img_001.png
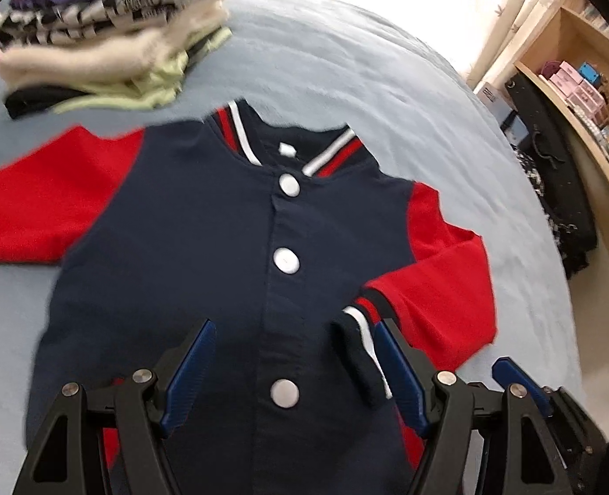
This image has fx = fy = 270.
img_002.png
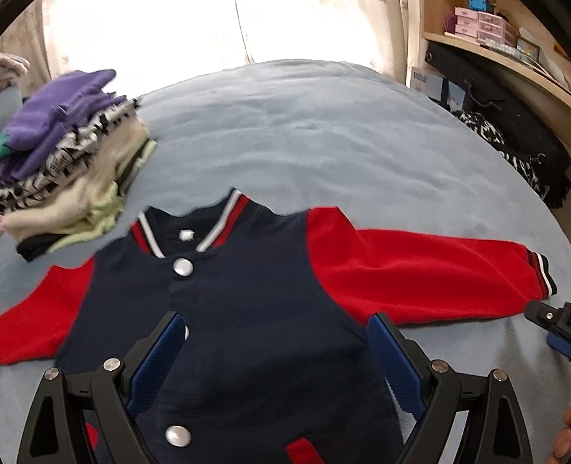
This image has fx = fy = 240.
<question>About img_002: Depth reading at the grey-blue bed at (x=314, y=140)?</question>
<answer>I'd say 38.7 cm.</answer>
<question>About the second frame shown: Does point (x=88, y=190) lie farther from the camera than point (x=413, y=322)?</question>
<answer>Yes.</answer>
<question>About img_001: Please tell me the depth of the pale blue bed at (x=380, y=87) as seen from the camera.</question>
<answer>Looks like 39.7 cm.</answer>
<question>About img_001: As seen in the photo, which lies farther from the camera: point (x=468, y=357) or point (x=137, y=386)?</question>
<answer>Point (x=468, y=357) is the more distant one.</answer>
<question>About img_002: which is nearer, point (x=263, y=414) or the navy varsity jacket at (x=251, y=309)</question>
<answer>Point (x=263, y=414) sits closer.</answer>
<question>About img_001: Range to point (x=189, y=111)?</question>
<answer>Close to 23.4 cm.</answer>
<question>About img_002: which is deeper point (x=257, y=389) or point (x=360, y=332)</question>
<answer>Point (x=360, y=332), it's more distant.</answer>
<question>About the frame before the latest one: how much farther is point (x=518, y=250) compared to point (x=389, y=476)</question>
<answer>20.9 cm more distance.</answer>
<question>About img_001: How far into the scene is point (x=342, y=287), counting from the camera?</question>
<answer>Estimated at 18.7 cm.</answer>
